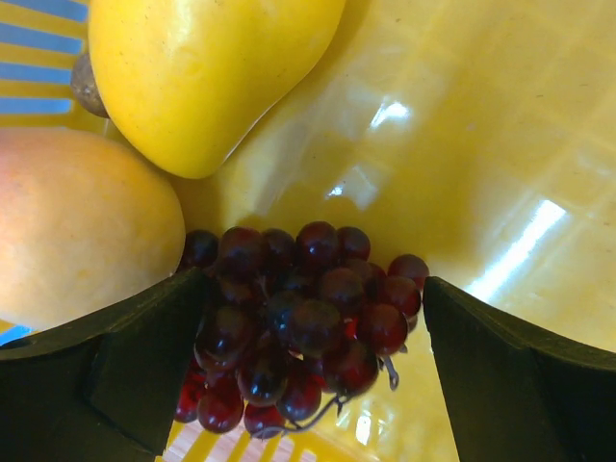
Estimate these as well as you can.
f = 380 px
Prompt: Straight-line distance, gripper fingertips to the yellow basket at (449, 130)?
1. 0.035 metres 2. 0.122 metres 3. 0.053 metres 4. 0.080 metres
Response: 4

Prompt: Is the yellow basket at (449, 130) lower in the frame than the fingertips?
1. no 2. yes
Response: 1

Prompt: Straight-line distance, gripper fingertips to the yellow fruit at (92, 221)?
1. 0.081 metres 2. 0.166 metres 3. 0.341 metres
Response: 1

